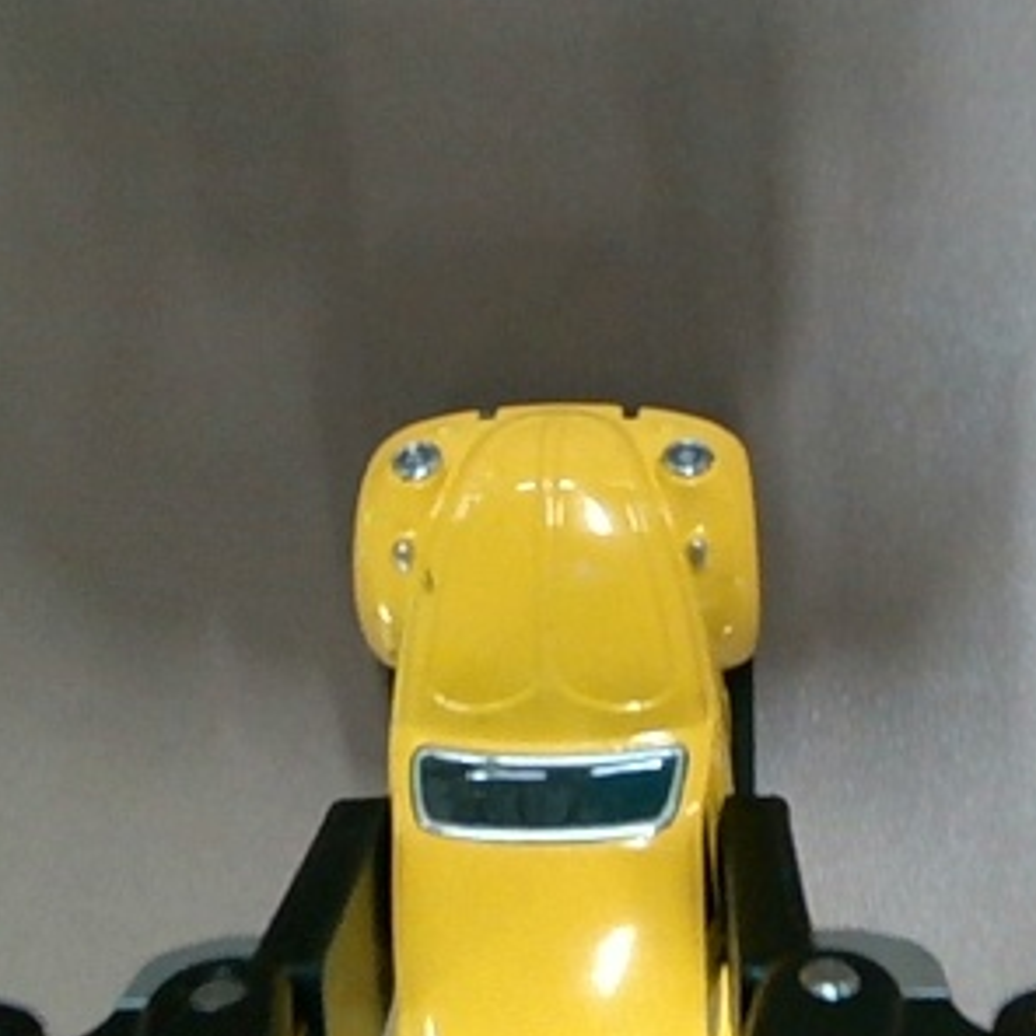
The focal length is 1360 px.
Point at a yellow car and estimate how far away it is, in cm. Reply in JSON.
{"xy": [551, 554], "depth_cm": 13.9}
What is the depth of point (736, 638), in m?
0.150
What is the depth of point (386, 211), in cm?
16.5
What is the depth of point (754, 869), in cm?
13.8
